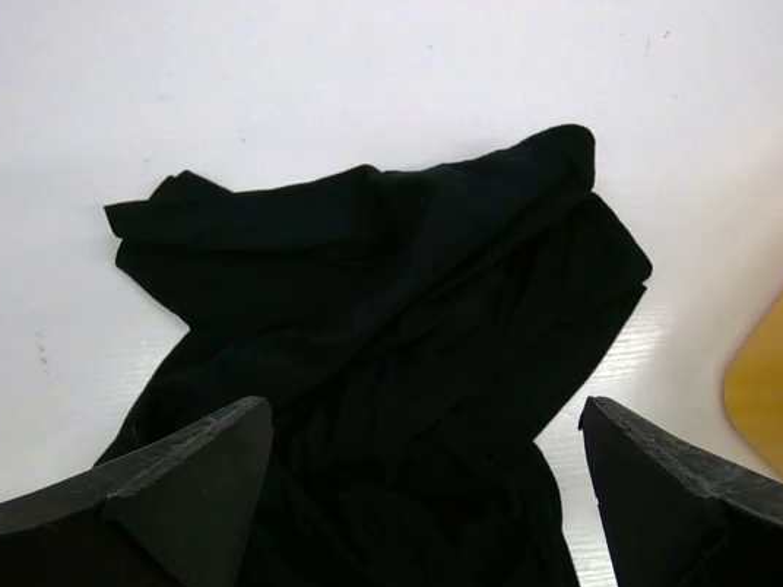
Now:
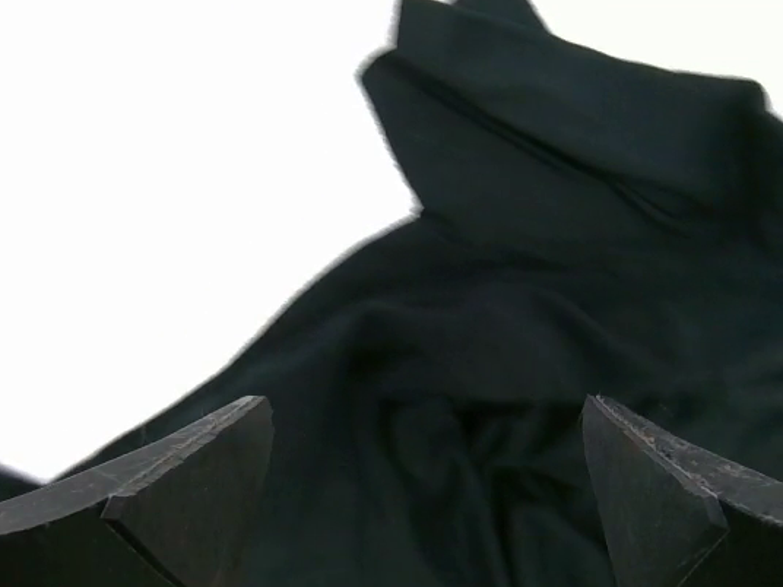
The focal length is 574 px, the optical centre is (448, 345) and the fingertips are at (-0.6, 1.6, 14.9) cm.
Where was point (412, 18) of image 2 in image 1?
[118, 217]
